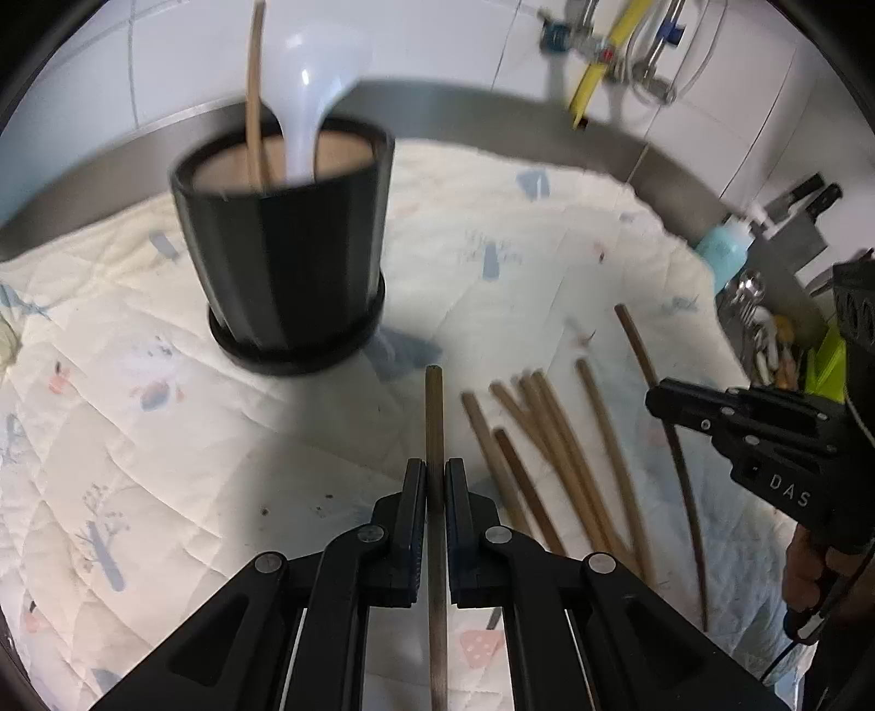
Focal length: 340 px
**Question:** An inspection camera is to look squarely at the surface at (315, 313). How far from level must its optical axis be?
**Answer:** 1°

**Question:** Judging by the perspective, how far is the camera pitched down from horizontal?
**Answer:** 54°

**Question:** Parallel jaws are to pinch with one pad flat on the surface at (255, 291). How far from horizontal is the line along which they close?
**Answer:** 0°

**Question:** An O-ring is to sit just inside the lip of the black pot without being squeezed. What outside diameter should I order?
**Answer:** 8.8 centimetres

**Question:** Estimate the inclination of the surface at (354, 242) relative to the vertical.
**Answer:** 1°

